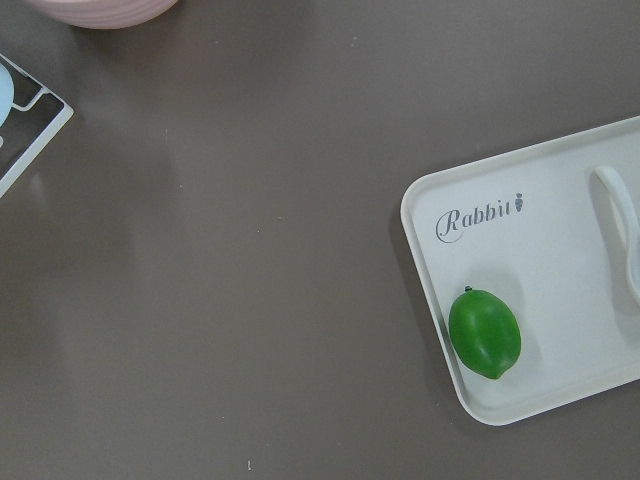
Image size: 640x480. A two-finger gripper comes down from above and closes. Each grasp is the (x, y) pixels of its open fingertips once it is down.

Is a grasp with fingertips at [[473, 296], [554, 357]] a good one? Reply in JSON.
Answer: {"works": false, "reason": "finger_hits_object"}

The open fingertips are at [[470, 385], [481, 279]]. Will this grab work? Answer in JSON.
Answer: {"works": true}

